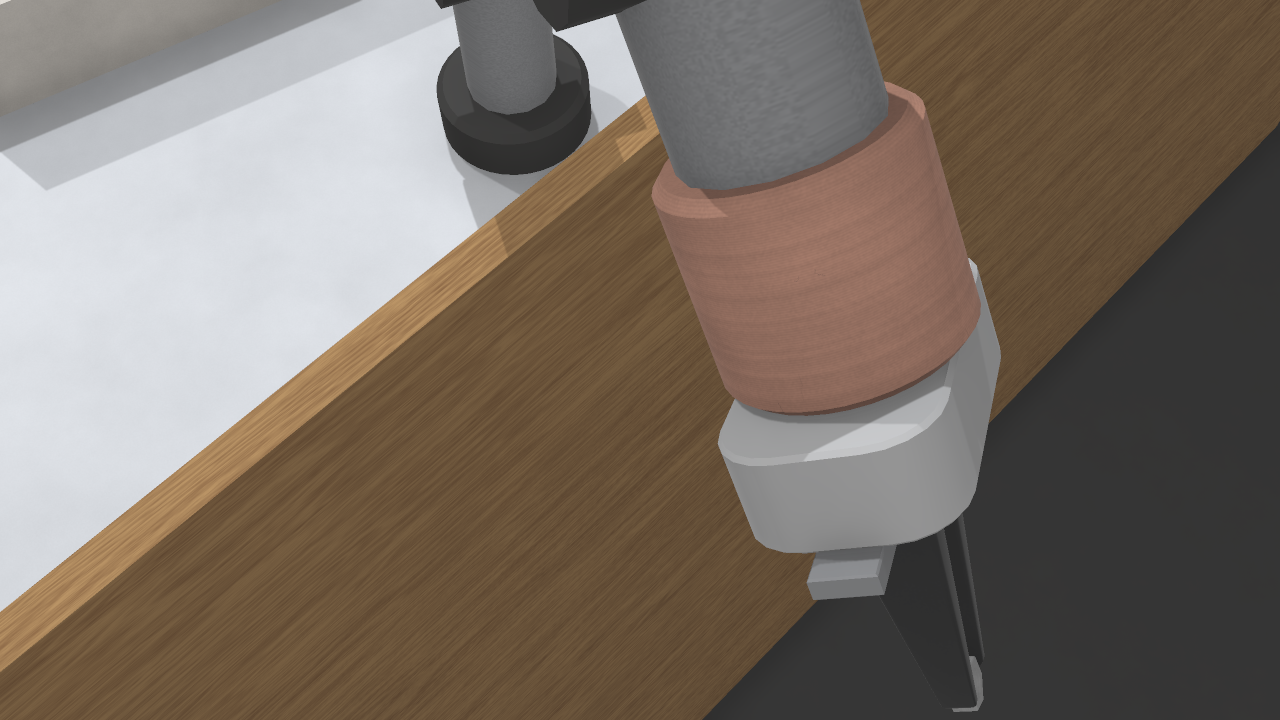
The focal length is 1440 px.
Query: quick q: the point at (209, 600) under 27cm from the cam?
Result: No
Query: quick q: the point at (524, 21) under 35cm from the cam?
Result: No
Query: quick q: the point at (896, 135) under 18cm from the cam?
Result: No
